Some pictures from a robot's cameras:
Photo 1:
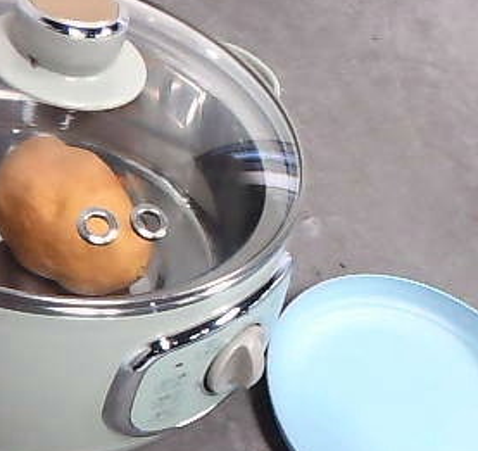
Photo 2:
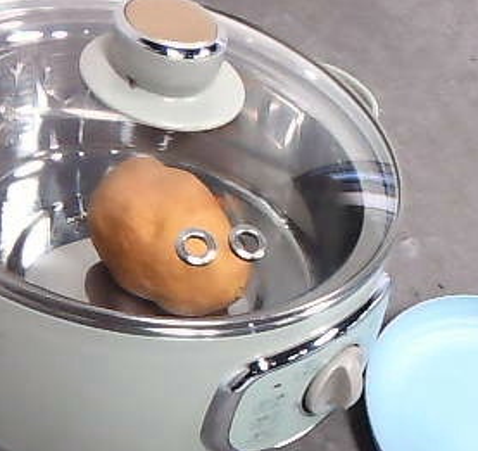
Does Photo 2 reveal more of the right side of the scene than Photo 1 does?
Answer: no
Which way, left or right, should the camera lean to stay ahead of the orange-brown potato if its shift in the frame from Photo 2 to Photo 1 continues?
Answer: left
